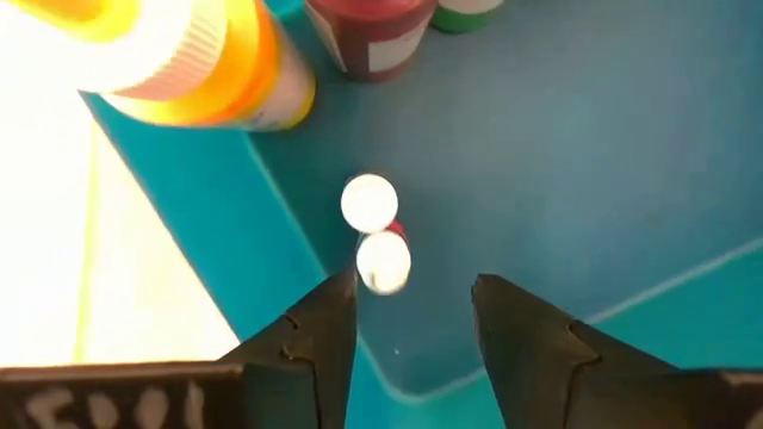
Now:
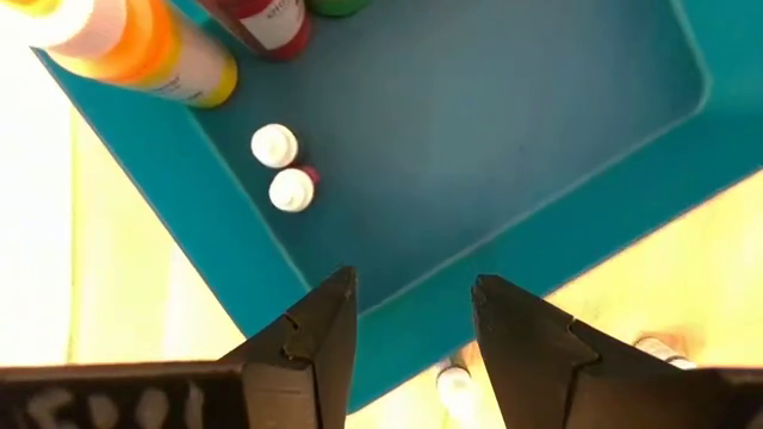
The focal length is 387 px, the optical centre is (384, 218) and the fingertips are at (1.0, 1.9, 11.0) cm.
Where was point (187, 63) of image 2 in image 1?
[279, 94]
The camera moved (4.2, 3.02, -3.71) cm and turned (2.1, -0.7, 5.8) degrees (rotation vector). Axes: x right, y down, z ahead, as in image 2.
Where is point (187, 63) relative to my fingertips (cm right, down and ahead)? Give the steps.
Match in image 1: (279, 94)
Lens distortion: small
Corrected for the turn = (279, 94) rotated by (-2.1, 0.7, -5.8) degrees = (274, 121)
Shift in x = 274 - 187 = 87 px
Pixels from centre = 274 - 384 = -110 px
Depth = (focal length * move right - pixels from centre * move ahead) / shift = (387 * 4.2 - (-110) * (-3.71)) / 87 = (1625.4 - 408.1) / 87 = 1217.3 / 87 = 14.0 cm
Right of the camera = (x - centre x) * depth / focal length = (187 - 384) * 14.0 / 387 = -7.1 cm
Down from the camera = (y - centre y) * depth / focal length = (63 - 218) * 14.0 / 387 = -5.6 cm
From the fingertips = (right, down, depth) - fingertips = (-7.1, -5.6, 14.0) - (1.0, 1.9, 11.0) = (-8.1, -7.5, 3.0) cm
Is that point where the fingertips would close? no
